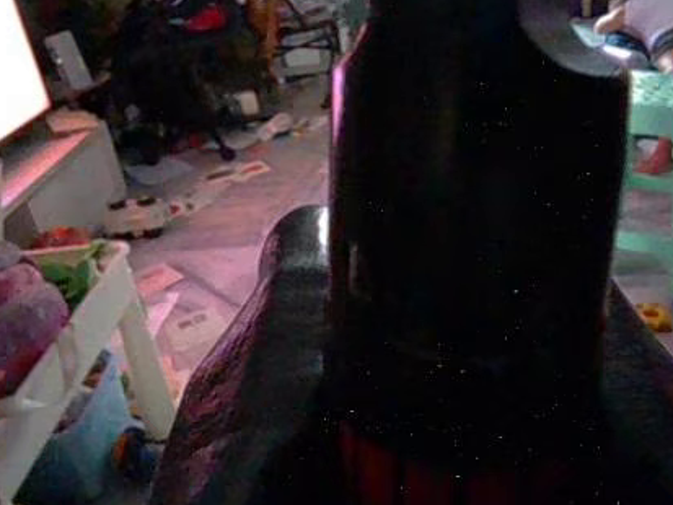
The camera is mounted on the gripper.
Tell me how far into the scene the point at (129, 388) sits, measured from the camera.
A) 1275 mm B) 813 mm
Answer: A
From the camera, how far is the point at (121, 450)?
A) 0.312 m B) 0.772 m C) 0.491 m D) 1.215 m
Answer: D
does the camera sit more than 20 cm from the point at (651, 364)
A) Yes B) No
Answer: B
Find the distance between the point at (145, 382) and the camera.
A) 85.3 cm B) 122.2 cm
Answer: B
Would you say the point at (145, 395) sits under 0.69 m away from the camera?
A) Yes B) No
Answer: B
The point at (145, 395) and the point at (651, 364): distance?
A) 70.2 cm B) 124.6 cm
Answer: B
